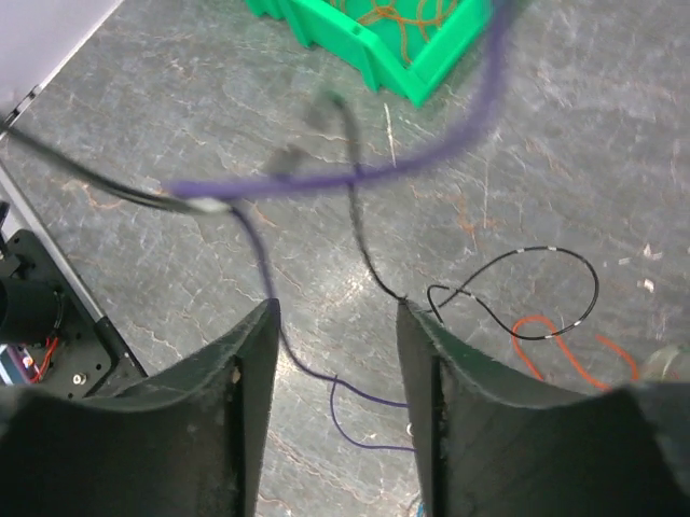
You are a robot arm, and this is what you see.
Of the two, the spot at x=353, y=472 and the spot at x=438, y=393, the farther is the spot at x=353, y=472.
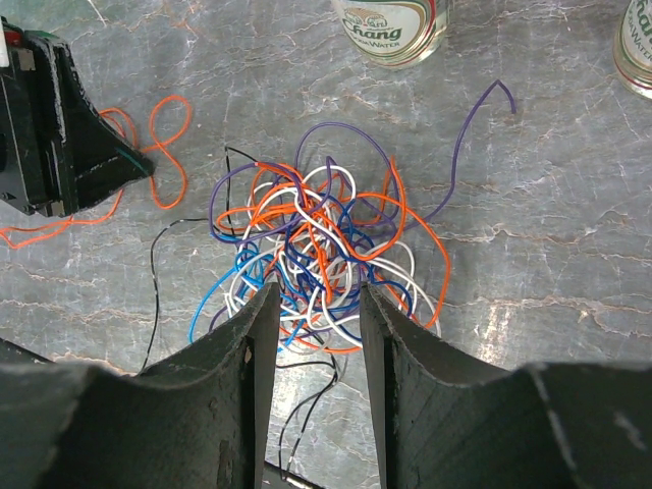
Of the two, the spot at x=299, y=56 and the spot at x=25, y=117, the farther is the spot at x=299, y=56.
